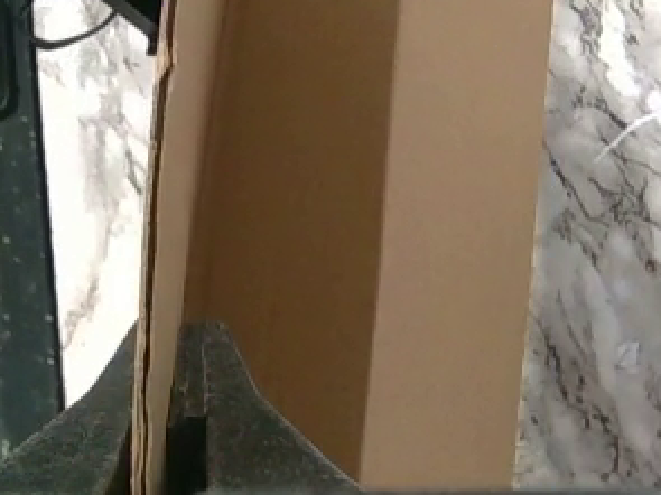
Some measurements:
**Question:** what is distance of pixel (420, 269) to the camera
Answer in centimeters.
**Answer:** About 20.1cm.

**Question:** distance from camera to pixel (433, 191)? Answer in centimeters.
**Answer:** About 20.6cm.

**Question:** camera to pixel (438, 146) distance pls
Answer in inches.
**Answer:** About 8.1in.

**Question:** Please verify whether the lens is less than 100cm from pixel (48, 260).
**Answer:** Yes.

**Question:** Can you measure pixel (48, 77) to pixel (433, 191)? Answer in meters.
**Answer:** About 0.395m.

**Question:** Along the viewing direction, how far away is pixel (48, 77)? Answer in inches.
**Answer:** About 21.0in.

